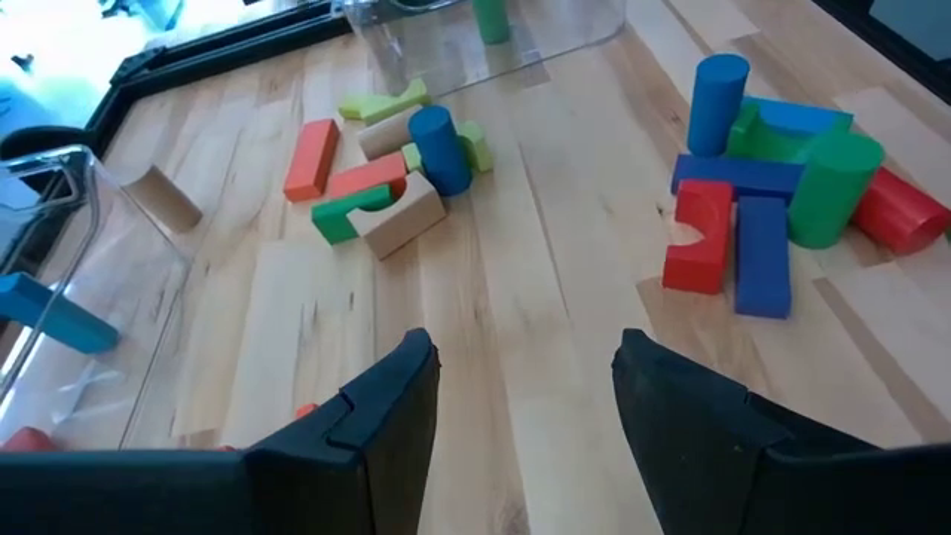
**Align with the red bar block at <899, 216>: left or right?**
Right.

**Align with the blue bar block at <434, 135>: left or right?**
Left.

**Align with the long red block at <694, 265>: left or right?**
Right.

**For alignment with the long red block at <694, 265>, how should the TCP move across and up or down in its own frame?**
Right 10.4 cm, down 2.9 cm.

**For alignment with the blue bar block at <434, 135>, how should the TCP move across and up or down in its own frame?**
Left 4.2 cm, up 3.1 cm.

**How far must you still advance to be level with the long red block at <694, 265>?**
14.6 cm.

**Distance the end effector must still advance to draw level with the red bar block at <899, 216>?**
14.5 cm.

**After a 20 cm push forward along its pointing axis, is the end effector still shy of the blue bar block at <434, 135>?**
Yes.

